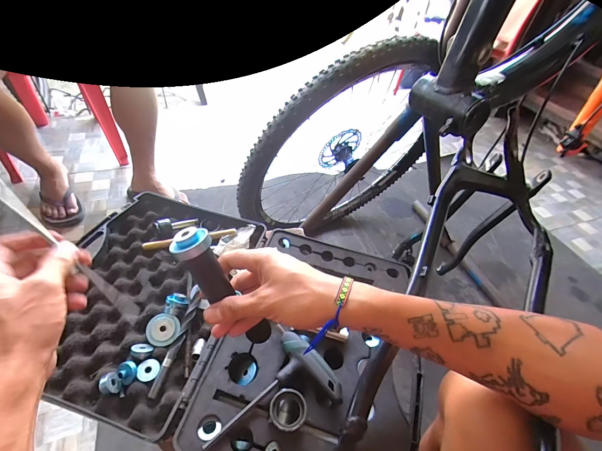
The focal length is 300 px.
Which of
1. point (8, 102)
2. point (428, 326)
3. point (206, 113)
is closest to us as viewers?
point (428, 326)

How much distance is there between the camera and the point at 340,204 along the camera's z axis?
1.180 meters

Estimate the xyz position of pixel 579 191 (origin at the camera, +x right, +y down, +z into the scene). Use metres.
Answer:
(1.352, -0.164, 1.470)

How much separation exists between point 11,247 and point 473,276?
118.7cm

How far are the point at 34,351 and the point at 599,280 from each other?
1.616m

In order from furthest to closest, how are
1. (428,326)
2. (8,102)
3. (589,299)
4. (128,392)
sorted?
(589,299) > (8,102) > (128,392) > (428,326)

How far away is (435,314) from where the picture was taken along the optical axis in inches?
9.94

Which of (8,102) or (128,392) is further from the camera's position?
(8,102)

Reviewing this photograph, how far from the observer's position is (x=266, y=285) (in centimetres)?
28.8

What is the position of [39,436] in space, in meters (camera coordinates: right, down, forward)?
(-0.572, 0.462, 0.661)

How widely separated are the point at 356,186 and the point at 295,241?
2.301 feet

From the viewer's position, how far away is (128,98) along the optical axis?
99.0 centimetres

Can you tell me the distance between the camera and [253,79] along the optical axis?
2012mm

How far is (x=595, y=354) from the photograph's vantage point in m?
0.224

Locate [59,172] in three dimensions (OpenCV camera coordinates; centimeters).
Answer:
(-88.3, -19.2, 110.6)

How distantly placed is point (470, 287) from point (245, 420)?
0.957 m

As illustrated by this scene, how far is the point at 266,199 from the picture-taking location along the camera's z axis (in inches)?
48.90

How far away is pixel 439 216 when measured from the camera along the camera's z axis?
42.0 centimetres

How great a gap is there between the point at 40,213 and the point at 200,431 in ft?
3.719

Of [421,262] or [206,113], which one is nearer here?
[421,262]

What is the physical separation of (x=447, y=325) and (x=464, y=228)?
1.366 m

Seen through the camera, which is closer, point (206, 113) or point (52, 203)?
point (52, 203)

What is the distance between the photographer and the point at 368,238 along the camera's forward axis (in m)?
1.172
